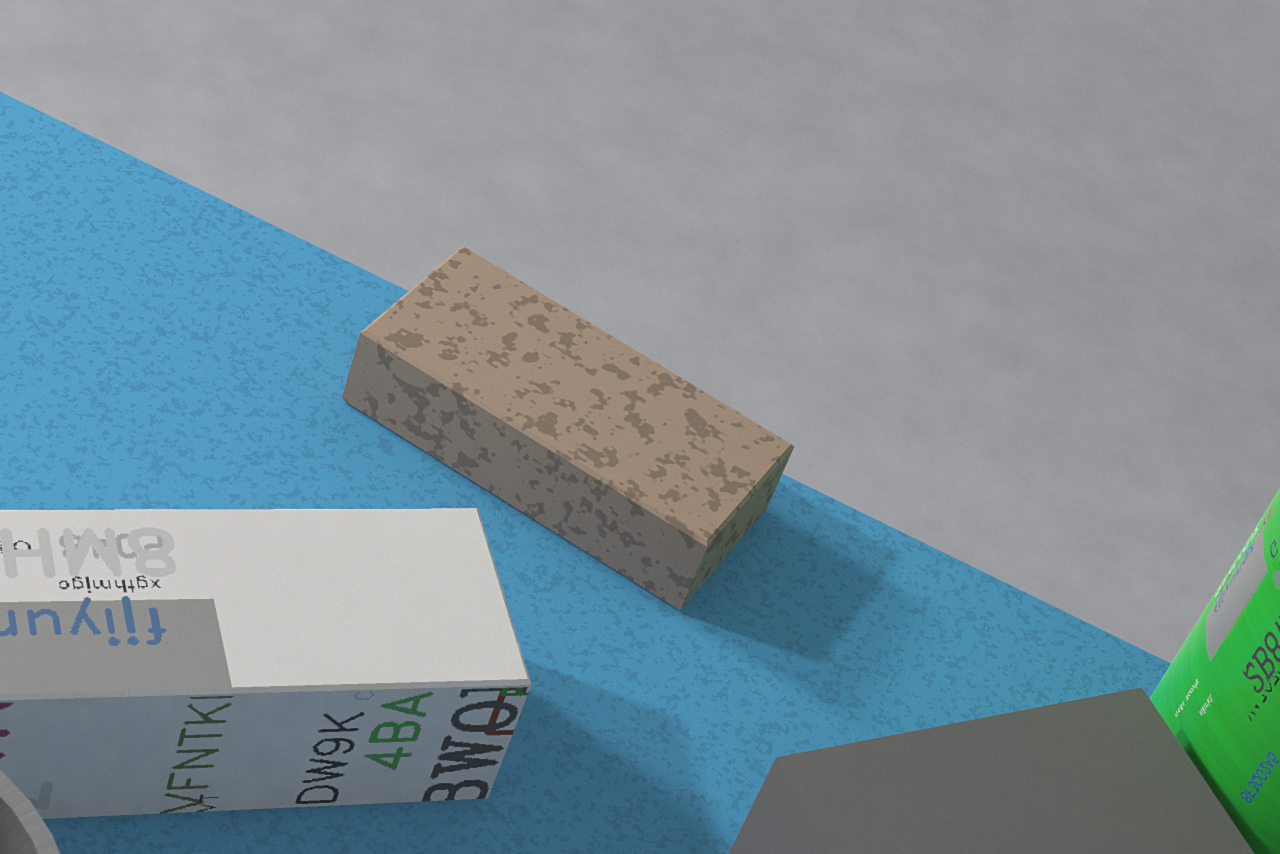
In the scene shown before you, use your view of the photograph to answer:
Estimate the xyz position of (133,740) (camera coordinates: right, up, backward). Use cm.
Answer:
(-9.1, -5.6, -48.5)

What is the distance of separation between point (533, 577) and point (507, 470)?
0.081ft

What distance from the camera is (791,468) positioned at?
193.7 centimetres

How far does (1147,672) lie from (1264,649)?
0.354 ft

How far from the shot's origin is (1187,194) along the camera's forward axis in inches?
91.94

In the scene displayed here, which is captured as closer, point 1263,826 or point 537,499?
point 1263,826

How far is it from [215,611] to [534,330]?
129mm

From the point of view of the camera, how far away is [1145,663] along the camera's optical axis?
60.8 centimetres

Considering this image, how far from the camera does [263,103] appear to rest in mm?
2069

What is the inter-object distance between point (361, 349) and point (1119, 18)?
2.029 m

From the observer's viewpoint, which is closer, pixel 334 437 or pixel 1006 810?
pixel 1006 810

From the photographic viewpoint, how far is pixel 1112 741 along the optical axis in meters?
0.507

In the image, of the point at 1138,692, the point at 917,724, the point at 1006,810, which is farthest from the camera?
the point at 917,724

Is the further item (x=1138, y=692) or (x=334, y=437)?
(x=334, y=437)

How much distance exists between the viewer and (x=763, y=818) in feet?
1.596

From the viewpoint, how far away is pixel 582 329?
602mm

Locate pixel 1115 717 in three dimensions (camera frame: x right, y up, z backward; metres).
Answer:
(0.090, -0.055, -0.512)

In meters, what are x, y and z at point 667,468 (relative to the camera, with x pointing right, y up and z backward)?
(0.006, -0.009, -0.577)

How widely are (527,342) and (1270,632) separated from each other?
18.0cm

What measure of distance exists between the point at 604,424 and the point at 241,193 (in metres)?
1.443

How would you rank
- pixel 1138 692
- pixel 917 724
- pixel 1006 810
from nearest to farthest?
pixel 1006 810
pixel 1138 692
pixel 917 724

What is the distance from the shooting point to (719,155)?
7.170 ft

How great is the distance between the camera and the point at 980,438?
202.0 cm
